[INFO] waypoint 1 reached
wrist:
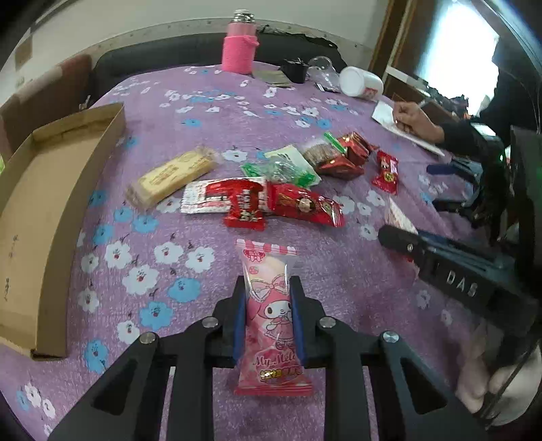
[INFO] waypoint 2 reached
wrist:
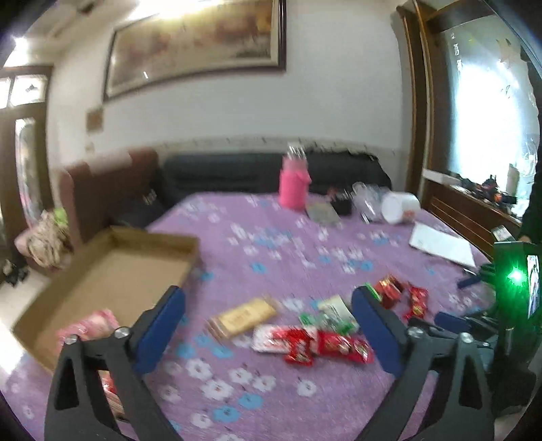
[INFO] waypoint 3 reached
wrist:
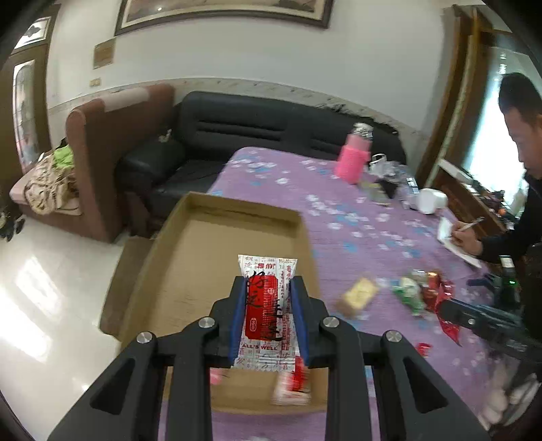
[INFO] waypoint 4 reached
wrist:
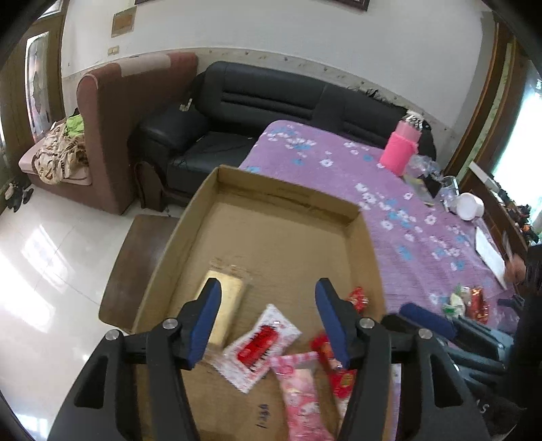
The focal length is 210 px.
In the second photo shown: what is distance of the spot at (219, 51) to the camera I'd say 1.26 m.
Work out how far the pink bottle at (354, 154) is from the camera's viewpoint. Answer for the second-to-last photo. Close to 0.53 m.
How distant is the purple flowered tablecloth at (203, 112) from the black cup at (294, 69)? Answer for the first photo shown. roughly 0.31 m
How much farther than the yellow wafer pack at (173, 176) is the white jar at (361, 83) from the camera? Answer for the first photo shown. My estimate is 0.22 m.
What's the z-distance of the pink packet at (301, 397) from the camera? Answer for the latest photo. Its depth is about 0.12 m.
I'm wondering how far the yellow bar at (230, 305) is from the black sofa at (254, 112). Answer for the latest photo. Close to 1.30 m.
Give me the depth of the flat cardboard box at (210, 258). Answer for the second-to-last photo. 0.28 m or so.
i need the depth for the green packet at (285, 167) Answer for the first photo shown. The depth is 0.17 m.
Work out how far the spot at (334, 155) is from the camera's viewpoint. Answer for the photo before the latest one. It's roughly 1.41 m from the lens.
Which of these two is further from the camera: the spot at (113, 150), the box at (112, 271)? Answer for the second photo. I think the spot at (113, 150).
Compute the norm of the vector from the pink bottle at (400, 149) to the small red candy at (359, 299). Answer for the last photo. Estimated: 0.44 m.
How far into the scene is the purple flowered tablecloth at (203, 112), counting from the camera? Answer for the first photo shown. The camera is 0.26 m from the purple flowered tablecloth at (203, 112).
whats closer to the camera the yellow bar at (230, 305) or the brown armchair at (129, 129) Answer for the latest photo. The yellow bar is nearer the lens.
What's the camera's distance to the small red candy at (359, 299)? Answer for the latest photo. 0.19 m or so.
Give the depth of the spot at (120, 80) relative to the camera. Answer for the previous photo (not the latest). Estimated at 1.19 m.
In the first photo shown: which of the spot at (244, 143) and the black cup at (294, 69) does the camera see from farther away The black cup at (294, 69) is farther.
